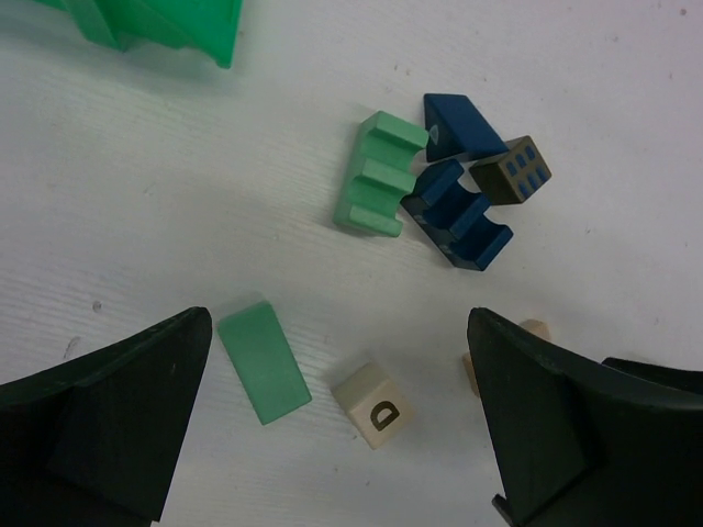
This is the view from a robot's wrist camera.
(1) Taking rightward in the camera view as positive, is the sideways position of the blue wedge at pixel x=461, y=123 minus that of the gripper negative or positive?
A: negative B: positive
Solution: B
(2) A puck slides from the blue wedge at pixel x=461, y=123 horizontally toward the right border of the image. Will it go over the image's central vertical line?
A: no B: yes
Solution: A
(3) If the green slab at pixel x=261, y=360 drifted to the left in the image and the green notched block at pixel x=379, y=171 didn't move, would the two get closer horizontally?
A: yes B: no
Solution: B
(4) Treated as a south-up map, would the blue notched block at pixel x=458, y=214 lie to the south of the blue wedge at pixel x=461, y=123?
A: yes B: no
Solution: B
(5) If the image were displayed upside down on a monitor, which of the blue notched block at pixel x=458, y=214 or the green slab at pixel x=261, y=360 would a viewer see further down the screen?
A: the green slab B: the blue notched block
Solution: B
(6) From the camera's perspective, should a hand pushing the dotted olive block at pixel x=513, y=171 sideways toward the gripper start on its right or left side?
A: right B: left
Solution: A
